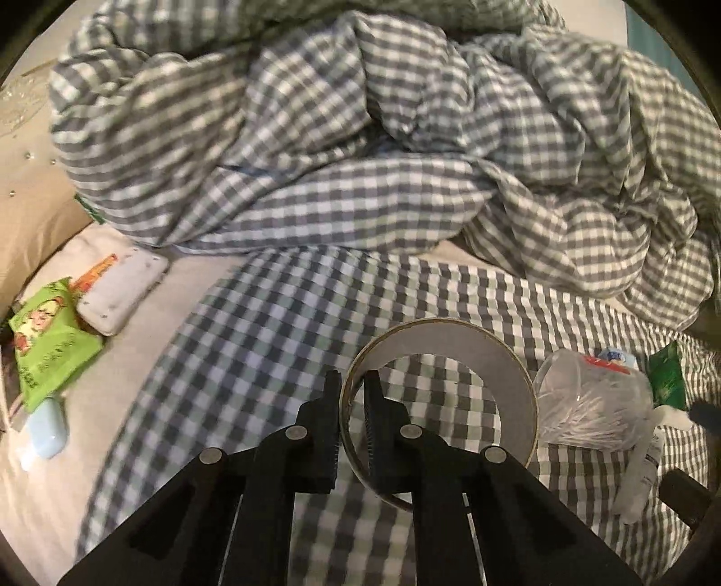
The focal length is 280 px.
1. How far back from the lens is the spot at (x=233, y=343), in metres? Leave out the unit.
0.181
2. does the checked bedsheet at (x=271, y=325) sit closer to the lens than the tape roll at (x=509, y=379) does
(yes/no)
No
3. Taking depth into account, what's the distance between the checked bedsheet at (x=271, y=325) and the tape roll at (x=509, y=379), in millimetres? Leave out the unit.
156
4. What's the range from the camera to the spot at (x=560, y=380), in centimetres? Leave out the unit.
13.4
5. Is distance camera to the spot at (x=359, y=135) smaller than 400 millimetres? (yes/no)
Yes
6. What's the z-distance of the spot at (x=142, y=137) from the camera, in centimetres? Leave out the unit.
12.2
